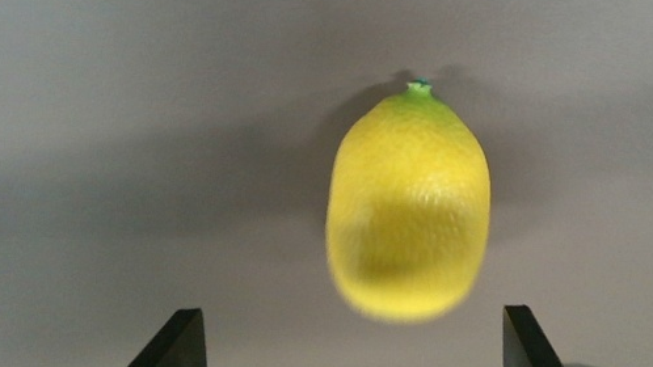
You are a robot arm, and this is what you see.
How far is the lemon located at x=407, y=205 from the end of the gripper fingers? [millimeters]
39 millimeters

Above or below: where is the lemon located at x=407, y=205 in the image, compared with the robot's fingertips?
above

